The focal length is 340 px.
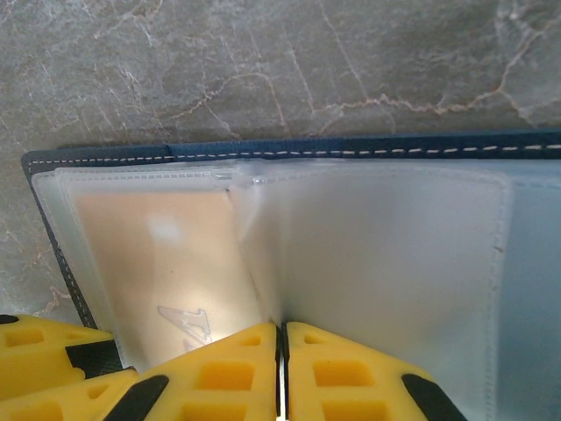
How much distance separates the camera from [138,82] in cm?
8.7

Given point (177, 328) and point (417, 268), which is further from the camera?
point (177, 328)

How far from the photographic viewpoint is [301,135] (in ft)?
0.24

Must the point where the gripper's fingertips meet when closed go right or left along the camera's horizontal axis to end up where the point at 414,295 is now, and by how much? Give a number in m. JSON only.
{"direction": "right", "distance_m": 0.028}

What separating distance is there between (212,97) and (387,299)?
0.06 meters

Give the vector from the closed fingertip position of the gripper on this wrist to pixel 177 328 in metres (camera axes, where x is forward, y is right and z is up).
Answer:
(0.015, -0.034, -0.003)

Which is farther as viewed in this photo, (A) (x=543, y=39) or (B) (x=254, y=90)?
(B) (x=254, y=90)

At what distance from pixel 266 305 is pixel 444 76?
0.07m

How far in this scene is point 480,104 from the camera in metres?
0.06

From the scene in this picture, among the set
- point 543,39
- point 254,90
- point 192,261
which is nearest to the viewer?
point 543,39

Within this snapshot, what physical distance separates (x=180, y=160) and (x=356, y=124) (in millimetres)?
46

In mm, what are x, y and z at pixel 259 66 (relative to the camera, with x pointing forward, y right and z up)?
(73, -5, 30)

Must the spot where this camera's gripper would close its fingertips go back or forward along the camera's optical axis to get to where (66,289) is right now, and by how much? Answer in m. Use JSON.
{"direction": "forward", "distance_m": 0.041}

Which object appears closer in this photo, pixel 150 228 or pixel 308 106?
pixel 308 106

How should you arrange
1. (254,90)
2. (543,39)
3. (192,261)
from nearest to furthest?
1. (543,39)
2. (254,90)
3. (192,261)

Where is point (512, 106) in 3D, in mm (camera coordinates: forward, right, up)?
(58, 39, 17)

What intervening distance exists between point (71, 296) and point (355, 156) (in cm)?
12.4

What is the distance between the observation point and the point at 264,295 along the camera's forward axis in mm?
90

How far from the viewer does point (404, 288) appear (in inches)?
2.92

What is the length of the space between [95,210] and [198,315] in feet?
0.15

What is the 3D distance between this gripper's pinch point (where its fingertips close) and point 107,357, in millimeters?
68

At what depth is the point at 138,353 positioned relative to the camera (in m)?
0.12

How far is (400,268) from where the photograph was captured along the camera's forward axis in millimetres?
73

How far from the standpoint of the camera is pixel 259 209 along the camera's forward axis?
81 mm

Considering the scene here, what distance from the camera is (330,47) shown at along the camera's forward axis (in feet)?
0.22

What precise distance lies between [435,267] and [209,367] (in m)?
0.05

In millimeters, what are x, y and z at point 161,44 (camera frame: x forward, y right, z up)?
(80, -29, 39)
